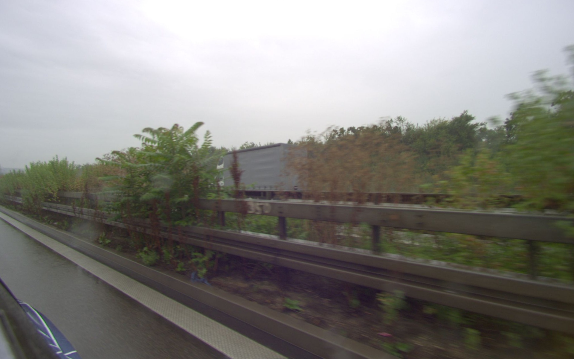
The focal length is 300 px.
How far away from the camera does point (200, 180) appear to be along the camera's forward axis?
459 cm

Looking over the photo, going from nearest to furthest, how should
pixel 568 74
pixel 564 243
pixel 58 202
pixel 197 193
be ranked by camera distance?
pixel 568 74
pixel 564 243
pixel 197 193
pixel 58 202

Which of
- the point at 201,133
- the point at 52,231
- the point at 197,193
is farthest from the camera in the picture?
the point at 52,231

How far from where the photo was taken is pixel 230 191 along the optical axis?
16.5 ft

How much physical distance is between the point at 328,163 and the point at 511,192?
229 centimetres

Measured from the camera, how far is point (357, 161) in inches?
150

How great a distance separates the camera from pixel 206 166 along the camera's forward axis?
531cm

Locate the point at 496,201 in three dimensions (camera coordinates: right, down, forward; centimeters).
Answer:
(274, 28, 382)

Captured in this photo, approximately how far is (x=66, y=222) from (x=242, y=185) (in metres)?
8.64

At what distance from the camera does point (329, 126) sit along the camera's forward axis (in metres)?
4.21

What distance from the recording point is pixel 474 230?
236 cm

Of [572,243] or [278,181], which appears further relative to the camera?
[278,181]

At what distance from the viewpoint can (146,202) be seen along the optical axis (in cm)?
600

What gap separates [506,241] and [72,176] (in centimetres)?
1300

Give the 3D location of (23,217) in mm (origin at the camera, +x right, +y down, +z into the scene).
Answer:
(-11155, 1657, 12861)

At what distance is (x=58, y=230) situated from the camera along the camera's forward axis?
915cm

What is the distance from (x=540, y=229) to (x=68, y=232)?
37.4 feet

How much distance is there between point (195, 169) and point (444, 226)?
407 cm

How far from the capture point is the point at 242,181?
501cm

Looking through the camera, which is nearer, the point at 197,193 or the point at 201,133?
the point at 197,193

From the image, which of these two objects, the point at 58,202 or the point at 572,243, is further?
the point at 58,202

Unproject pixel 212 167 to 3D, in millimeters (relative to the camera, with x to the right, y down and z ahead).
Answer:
(-1211, -193, 5150)

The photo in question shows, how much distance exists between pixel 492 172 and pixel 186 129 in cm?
426
